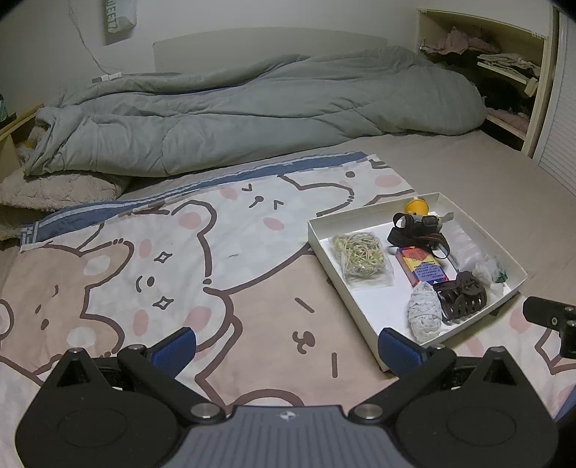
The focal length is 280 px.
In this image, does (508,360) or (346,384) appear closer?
(508,360)

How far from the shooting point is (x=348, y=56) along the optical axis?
103.3 cm

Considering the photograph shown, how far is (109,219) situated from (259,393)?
1.690 feet

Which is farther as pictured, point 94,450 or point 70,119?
point 70,119

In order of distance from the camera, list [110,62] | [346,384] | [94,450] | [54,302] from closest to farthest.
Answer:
1. [94,450]
2. [346,384]
3. [54,302]
4. [110,62]

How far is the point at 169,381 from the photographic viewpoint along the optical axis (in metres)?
0.067

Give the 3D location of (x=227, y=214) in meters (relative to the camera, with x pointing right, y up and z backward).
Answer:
(-0.121, 0.041, -0.550)

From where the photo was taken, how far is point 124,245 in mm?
498

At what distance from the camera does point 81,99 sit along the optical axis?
2.183 feet

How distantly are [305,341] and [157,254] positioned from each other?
1.049 feet

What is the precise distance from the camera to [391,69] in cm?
108.4

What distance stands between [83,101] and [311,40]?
3.327 feet

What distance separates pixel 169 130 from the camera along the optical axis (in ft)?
2.345

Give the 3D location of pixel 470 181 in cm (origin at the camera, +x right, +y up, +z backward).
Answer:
(55.7, 17.6, -70.5)

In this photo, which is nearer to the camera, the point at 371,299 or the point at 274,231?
the point at 371,299

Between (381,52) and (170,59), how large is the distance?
3.118 feet

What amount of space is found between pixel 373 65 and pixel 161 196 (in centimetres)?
106.2

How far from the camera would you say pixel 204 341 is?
1.129 ft

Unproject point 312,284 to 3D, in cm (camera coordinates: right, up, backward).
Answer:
(3.8, -7.8, -42.6)

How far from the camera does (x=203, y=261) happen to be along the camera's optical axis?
1.531ft

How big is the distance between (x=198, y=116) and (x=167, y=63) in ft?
1.673

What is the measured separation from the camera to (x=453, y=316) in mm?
338

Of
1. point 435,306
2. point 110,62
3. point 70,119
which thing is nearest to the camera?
point 435,306
